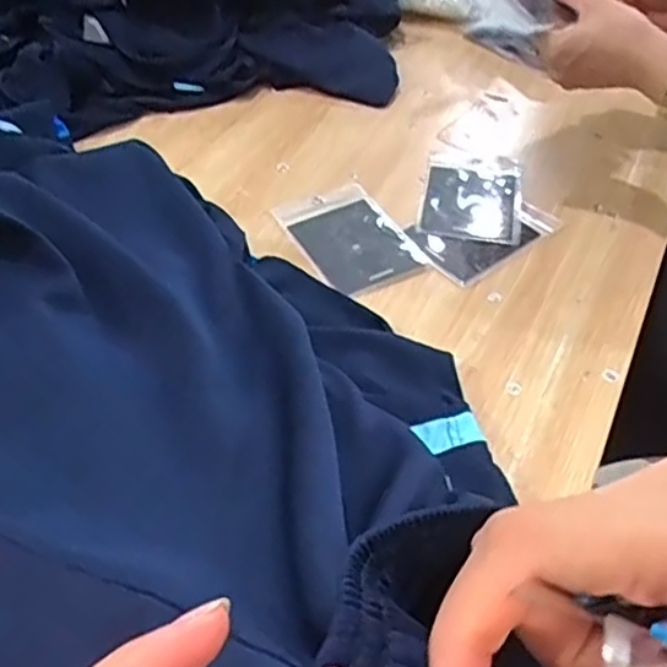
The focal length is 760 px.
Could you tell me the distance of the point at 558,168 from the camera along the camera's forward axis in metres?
0.767

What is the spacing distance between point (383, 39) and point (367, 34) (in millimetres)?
22

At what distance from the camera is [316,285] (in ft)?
1.977

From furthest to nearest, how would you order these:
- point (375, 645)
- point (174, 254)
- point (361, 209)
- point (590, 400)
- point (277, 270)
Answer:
point (361, 209) > point (277, 270) > point (590, 400) > point (174, 254) > point (375, 645)

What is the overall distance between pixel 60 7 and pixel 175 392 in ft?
1.876

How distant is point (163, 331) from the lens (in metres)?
0.405

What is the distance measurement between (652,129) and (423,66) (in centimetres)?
26.2

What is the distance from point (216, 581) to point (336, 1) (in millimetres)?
743

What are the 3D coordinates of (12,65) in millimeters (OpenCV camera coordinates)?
(-303, -254, 718)

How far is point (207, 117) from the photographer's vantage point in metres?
0.766

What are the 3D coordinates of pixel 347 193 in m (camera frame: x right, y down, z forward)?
(0.013, -0.128, 0.691)

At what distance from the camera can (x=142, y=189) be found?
1.559 ft

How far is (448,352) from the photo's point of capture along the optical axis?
1.758 feet

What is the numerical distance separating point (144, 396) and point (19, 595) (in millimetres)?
122

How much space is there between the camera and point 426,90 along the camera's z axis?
0.822m

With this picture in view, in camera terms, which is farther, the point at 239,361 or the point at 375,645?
the point at 239,361

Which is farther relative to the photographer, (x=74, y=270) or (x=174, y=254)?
(x=174, y=254)

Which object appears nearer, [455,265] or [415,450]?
[415,450]

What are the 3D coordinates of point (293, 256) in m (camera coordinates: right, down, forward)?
(-0.034, -0.064, 0.636)

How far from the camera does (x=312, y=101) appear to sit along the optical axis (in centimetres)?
79.2

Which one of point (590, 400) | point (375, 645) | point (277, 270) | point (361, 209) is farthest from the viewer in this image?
point (361, 209)

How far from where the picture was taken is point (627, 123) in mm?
768

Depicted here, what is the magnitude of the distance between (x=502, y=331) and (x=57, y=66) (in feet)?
1.607
